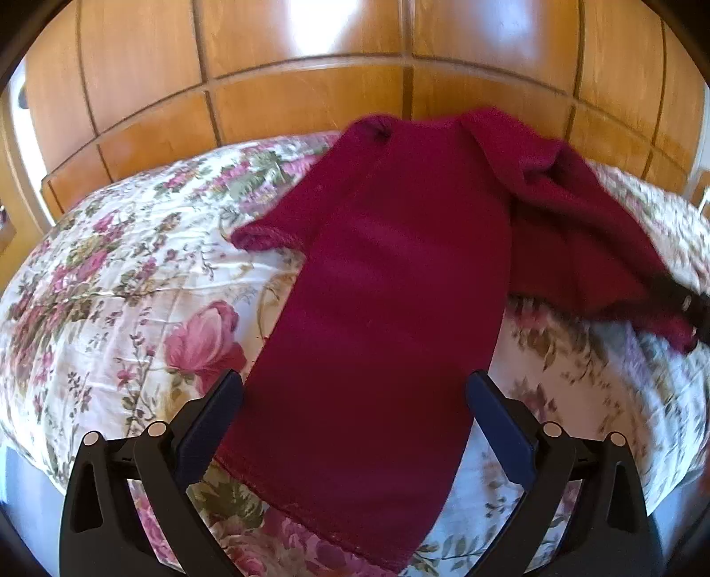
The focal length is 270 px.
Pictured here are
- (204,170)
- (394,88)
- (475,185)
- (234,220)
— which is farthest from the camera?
(394,88)

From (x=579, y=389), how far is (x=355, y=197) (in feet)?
0.53

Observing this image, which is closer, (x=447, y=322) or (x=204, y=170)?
(x=447, y=322)

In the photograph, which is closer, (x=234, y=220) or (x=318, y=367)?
(x=318, y=367)

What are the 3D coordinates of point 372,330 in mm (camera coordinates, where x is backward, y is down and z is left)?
(-110, 14, -7)

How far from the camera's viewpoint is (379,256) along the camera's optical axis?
13.2 centimetres

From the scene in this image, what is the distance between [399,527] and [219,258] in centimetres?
17.9

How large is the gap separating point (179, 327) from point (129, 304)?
0.208 ft

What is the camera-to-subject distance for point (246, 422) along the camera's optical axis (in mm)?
88

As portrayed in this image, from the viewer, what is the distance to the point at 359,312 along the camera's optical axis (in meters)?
0.12

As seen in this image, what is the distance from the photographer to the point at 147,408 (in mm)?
92

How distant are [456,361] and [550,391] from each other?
0.05 metres

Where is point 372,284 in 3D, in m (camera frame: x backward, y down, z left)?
(-0.123, -0.005, -0.007)

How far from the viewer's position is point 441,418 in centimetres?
8.9

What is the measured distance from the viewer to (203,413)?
0.07m

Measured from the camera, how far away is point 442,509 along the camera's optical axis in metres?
0.07

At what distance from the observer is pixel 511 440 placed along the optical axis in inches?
2.47

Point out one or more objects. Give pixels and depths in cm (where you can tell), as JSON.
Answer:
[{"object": "floral bedspread", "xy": [111, 275]}, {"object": "dark red knit garment", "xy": [382, 284], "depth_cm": 12.3}]
